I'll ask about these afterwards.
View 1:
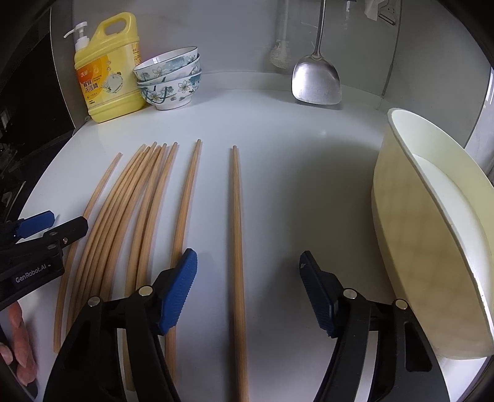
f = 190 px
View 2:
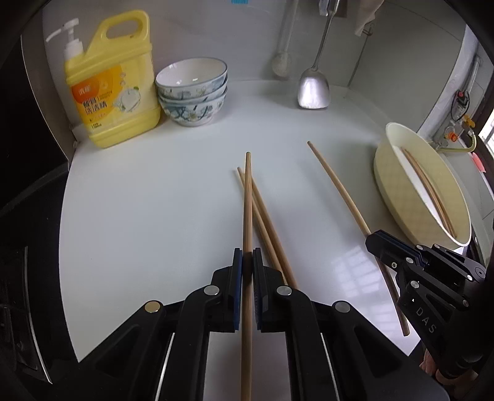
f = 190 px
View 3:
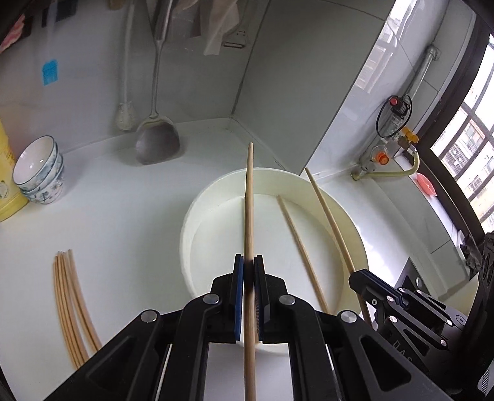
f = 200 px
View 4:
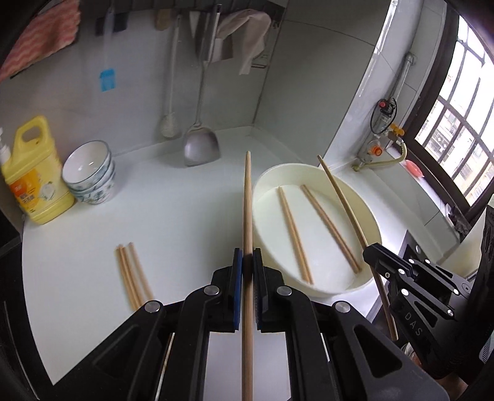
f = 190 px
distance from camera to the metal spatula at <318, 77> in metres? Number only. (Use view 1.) 0.25
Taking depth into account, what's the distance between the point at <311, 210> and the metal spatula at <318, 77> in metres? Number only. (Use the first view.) 0.26
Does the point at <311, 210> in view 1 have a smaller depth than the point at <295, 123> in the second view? Yep.
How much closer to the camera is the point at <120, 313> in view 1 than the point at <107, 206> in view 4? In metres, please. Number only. 0.26
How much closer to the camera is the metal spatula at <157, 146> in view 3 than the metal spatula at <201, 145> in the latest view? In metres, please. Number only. 0.06
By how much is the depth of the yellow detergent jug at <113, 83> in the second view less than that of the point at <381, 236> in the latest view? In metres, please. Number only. 0.14
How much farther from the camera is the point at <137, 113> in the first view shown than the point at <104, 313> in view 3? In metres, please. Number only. 0.09
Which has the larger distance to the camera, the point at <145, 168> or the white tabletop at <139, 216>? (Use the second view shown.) point at <145, 168>
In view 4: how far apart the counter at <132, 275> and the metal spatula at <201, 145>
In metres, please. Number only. 0.31
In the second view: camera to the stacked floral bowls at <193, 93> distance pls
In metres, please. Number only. 0.22
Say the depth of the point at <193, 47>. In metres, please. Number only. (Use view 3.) 0.31
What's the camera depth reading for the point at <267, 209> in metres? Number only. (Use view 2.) 0.23
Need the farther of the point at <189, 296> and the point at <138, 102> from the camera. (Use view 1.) point at <138, 102>
